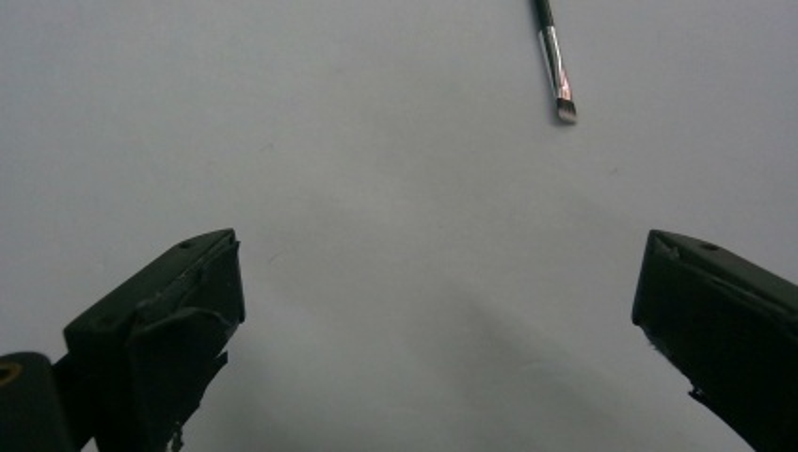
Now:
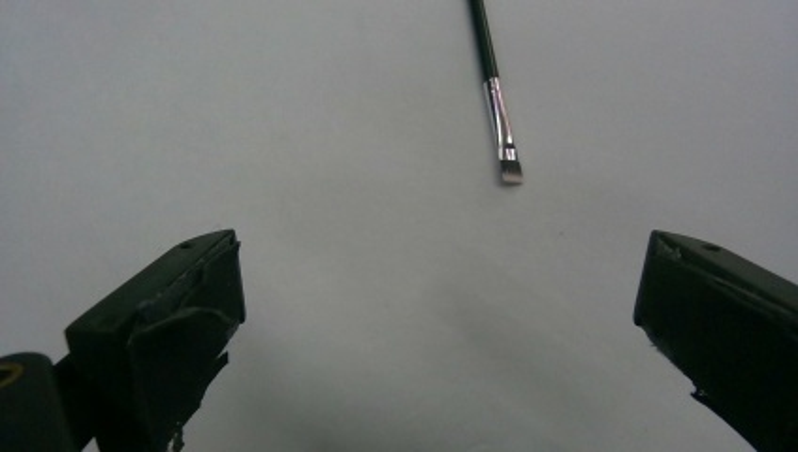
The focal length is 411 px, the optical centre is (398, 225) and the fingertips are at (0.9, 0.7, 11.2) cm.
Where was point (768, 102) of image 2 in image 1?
out of view
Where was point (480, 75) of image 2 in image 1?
[535, 23]
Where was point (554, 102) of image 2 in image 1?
[609, 53]
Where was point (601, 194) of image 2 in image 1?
[654, 138]
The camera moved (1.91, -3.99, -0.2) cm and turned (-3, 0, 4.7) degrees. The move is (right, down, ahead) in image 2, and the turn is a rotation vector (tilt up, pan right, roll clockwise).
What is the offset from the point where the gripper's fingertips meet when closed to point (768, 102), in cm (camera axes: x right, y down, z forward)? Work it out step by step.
Same point in image 1: out of view, so can't triangulate
Depth ≈ 17.2 cm
Right of the camera ≈ 15.7 cm
Down from the camera ≈ -5.2 cm
From the fingertips = (right, down, depth) - fingertips = (15.7, -5.2, 17.2) - (0.9, 0.7, 11.2) = (14.8, -5.9, 6.0) cm
Between the fingers? no
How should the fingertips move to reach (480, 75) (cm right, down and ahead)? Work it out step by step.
Same point in image 1: (535, 23)
Lens distortion: small
Corrected for the turn = (535, 23) rotated by (3, 0, -4.7) degrees = (521, -15)
Parallax in y = -15 - 75 = -90 px
Pixels from centre = -15 - 225 = -240 px
Depth = (focal length · move down - pixels from centre · move ahead) / parallax = (411 · (-3.99) - (-240) · (-0.2)) / (-90) = (-1639.89 - 48) / (-90) = -1687.89 / (-90) = 18.8 cm
Right of the camera = (x - centre x) · depth / focal length = (480 - 398) · 18.8 / 411 = 3.8 cm
Down from the camera = (y - centre y) · depth / focal length = (75 - 225) · 18.8 / 411 = -6.9 cm
From the fingertips = (right, down, depth) - fingertips = (3.8, -6.9, 18.8) - (0.9, 0.7, 11.2) = (2.9, -7.6, 7.6) cm
Between the fingers? no
